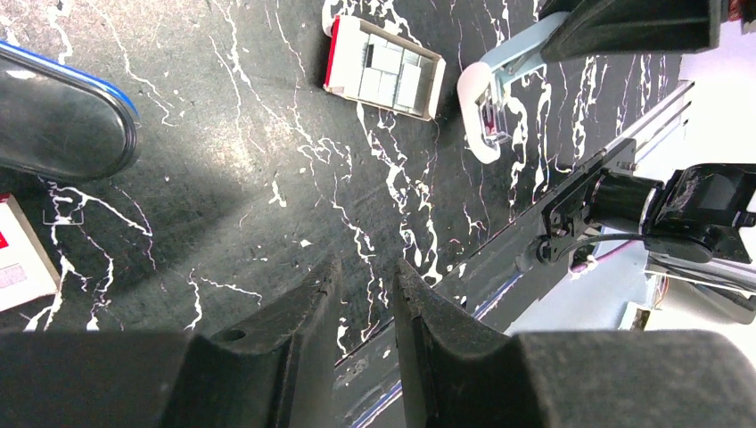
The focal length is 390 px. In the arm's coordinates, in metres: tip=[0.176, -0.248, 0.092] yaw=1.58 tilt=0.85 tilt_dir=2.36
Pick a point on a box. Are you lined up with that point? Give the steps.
Box: pixel (29, 278)
Where the gripper would land, going straight down: (274, 214)
Error right in the picture ≈ -0.103 m
Error up in the picture ≈ 0.000 m
Picture right, in the arm's axes = (cos(yaw), sin(yaw)) = (cos(1.58), sin(1.58)) = (-0.009, 1.000)
Picture up, in the arm's axes = (-sin(yaw), cos(yaw)) = (-1.000, -0.009)
Move = error right × picture right + error up × picture up = -0.103 × (-0.009, 1.000) + 0.000 × (-1.000, -0.009) = (0.001, -0.103) m
Goal = tip + move = (0.176, -0.248) + (0.001, -0.103) = (0.177, -0.351) m
Distance to move = √(0.001² + (-0.103)²) = 0.103 m
Lined up (within 0.02 m)? 0.103 ≥ 0.02, so no
